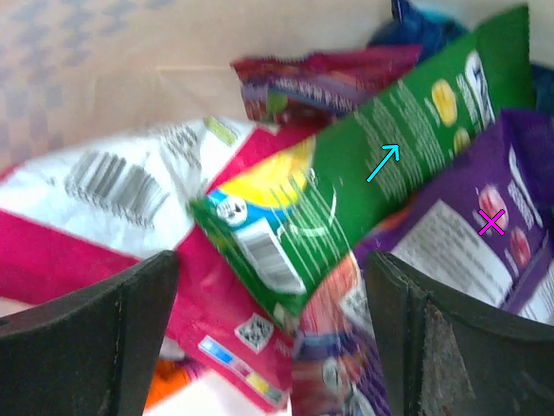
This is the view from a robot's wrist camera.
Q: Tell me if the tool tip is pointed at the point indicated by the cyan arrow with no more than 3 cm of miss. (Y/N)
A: N
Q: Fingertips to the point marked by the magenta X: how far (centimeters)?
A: roughly 9.1 cm
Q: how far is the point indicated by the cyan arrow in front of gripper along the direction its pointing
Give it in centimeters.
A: roughly 4.0 cm
